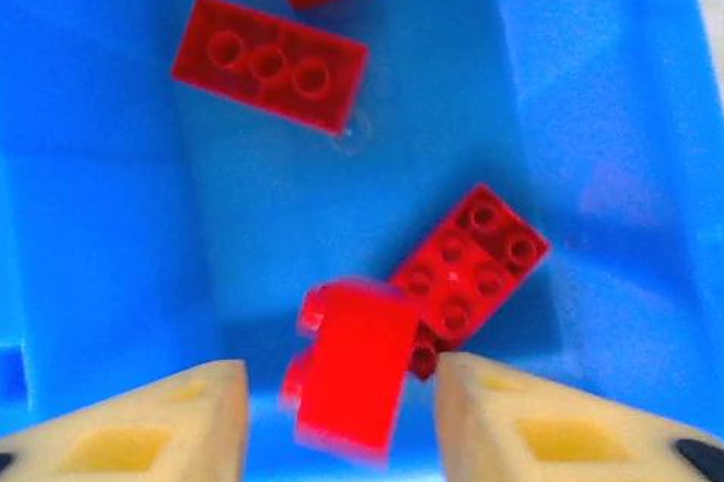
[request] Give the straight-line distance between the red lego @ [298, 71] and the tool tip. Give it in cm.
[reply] 13.2 cm.
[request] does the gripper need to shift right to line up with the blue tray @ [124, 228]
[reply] No.
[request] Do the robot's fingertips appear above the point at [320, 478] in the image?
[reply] Yes.
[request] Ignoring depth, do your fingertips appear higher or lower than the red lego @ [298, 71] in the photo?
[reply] Lower.
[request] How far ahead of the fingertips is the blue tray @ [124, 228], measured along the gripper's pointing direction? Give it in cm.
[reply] 7.5 cm.
